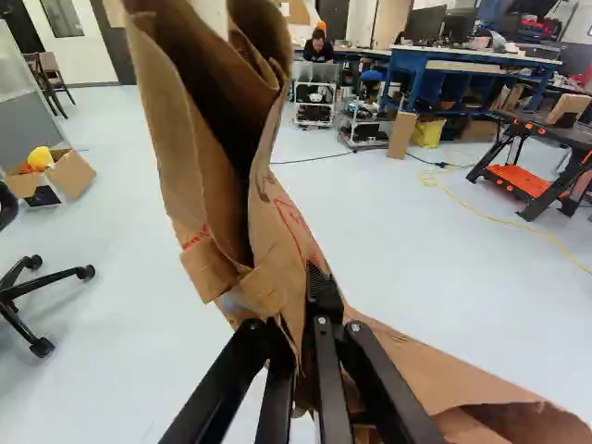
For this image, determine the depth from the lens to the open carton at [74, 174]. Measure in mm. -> 1806 mm from the camera.
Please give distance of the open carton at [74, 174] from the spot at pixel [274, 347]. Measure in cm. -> They're about 259.6 cm apart.
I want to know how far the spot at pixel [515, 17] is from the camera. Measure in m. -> The camera is 3.874 m from the spot at pixel [515, 17].
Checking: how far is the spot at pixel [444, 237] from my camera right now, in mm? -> It's roughly 1599 mm from the lens.
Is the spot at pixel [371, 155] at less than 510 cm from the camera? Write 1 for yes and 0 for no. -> 1
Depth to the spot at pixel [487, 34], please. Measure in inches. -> Somewhere near 103.6 in.
